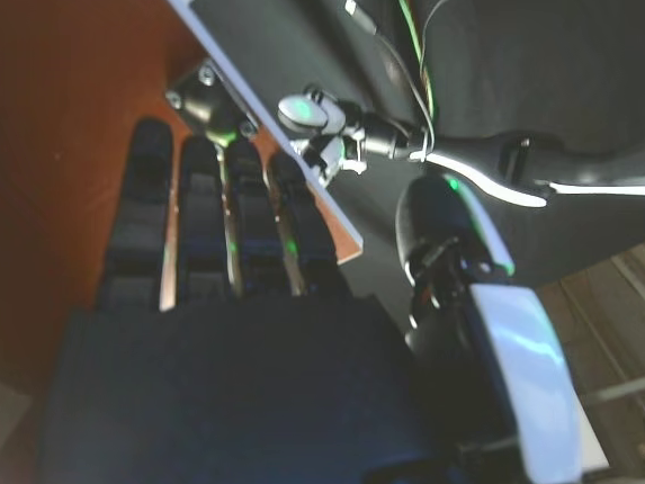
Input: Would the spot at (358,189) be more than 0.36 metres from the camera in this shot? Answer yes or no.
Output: yes
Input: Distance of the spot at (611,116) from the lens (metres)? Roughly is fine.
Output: 0.67
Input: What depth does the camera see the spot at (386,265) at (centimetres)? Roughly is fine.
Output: 84
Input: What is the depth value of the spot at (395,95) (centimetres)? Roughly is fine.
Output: 68
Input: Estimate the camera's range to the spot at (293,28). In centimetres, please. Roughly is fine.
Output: 64
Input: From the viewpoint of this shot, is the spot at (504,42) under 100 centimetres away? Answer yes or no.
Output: yes
